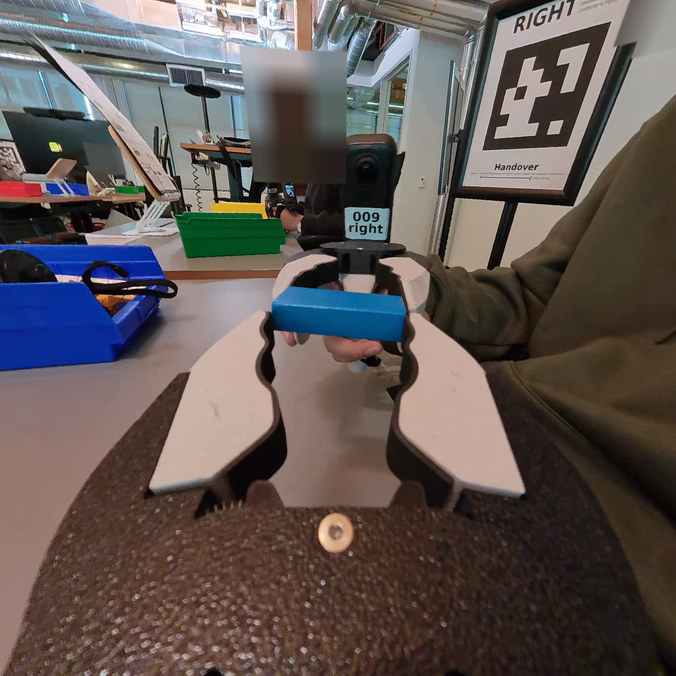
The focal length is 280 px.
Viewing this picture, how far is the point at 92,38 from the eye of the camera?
4.207m

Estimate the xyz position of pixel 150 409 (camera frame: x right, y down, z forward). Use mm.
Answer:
(-51, 19, 77)

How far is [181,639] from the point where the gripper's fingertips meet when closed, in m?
0.119

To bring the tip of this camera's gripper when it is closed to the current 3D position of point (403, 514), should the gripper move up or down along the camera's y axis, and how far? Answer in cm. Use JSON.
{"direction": "down", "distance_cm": 4.3}

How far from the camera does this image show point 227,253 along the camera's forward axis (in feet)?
2.687

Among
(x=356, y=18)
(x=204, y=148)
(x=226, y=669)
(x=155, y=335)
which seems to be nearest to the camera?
(x=226, y=669)

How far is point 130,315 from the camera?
0.356 m

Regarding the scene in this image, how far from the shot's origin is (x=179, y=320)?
457mm

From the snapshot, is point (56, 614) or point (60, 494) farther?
point (60, 494)

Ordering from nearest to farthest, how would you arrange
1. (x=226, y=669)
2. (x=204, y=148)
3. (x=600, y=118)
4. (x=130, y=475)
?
(x=226, y=669), (x=130, y=475), (x=600, y=118), (x=204, y=148)

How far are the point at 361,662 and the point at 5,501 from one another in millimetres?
284

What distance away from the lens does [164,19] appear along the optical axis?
12.890 feet

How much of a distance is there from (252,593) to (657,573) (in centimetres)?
24.1

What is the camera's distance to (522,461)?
64 mm

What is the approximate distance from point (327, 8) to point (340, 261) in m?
3.984

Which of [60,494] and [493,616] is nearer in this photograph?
[493,616]

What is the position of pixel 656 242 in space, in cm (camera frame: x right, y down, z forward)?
(27.8, -8.3, 24.7)

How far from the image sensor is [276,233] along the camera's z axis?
2.795 ft

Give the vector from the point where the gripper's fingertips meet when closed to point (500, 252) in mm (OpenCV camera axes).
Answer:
(359, -177, 483)

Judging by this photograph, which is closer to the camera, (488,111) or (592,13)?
(592,13)

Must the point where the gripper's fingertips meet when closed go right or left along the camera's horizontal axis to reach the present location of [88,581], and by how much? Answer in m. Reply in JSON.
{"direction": "left", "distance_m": 0.040}

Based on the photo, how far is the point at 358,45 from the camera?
3665 mm

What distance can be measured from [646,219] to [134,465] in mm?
404

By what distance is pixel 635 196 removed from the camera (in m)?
0.271

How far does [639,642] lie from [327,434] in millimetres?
226

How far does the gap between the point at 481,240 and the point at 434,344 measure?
369.7cm

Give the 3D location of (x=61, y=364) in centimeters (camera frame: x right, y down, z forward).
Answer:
(-32.3, 3.1, 33.0)
